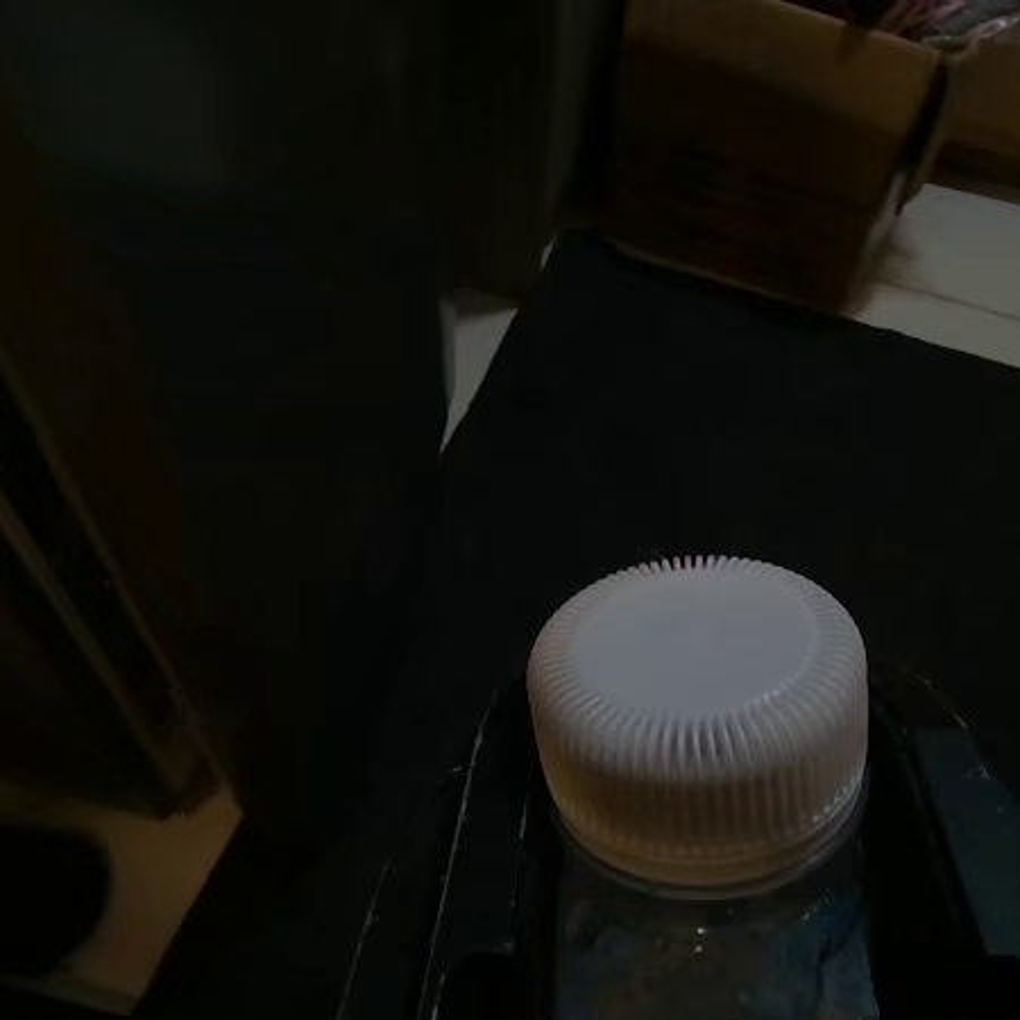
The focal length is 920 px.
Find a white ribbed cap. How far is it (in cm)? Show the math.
Pixel: (699, 685)
Edge pixels: (533, 723), (867, 723)
Span in the image = 867 - 533 = 334 px
Actual span ~ 2.7 cm
Distance = focal length * actual span / span in the image = 920 * 2.7 / 334 = 7.4 cm
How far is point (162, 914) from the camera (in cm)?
65.8
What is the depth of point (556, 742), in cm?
7.3
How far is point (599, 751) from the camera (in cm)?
7.0
